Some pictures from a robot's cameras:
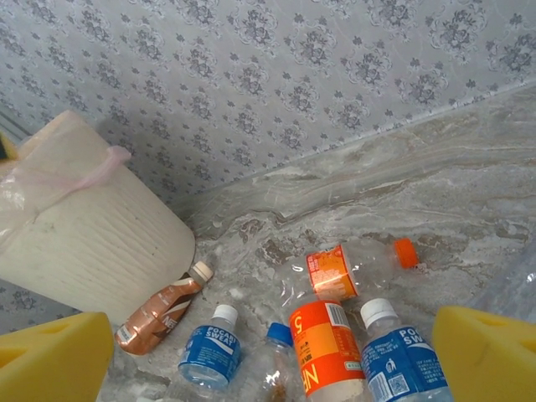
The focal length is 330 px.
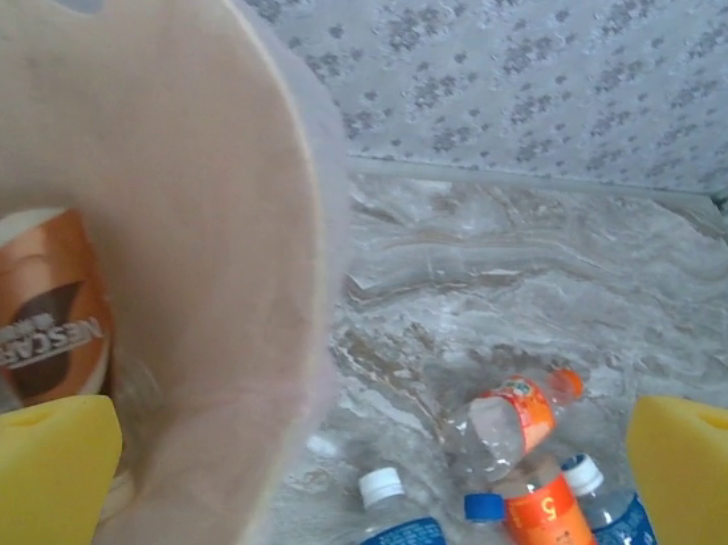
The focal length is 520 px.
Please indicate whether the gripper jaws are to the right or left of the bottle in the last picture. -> left
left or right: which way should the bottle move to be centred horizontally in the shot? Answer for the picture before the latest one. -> left
